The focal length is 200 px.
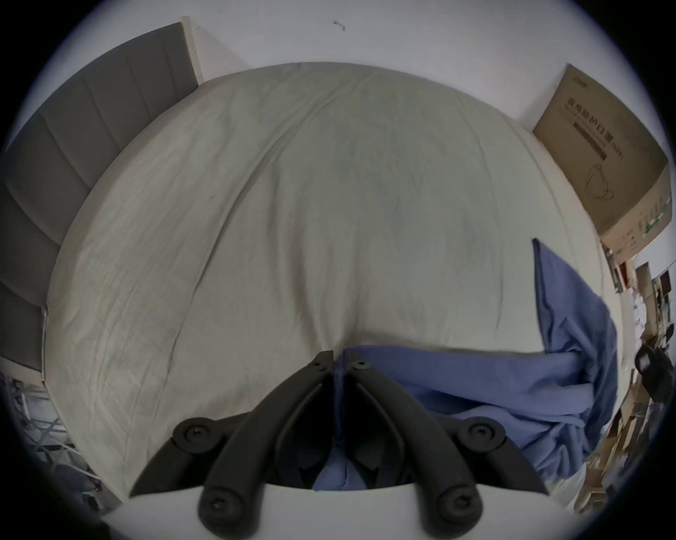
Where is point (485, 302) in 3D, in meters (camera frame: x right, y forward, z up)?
(0.125, 0.140, -0.027)

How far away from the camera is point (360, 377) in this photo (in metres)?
0.079

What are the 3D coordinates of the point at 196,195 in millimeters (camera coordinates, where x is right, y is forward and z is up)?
(-149, 167, 80)

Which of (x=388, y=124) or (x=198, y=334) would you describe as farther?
(x=388, y=124)

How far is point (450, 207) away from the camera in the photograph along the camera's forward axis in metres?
0.176

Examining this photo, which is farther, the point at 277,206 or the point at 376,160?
the point at 376,160

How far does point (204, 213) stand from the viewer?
15.8cm

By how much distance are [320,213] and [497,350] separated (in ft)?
0.625

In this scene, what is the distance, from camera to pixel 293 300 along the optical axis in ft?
0.436

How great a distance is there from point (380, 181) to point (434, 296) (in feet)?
0.391

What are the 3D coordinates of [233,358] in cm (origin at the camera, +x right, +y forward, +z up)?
(-7.0, 11.5, -5.9)

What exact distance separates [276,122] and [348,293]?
0.854 feet

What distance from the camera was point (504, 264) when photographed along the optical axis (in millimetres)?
156

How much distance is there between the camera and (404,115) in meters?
0.257

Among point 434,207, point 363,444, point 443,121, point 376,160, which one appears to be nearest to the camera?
point 363,444

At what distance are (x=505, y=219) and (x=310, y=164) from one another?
0.236 meters

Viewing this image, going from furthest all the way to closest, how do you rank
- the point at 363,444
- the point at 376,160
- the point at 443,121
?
1. the point at 443,121
2. the point at 376,160
3. the point at 363,444

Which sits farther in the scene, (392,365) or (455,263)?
(455,263)

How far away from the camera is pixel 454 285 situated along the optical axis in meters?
0.144

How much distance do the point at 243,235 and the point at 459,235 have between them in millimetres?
192

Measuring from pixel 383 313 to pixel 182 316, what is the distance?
0.152 metres

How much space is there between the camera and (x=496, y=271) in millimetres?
152

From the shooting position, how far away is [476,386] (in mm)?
112
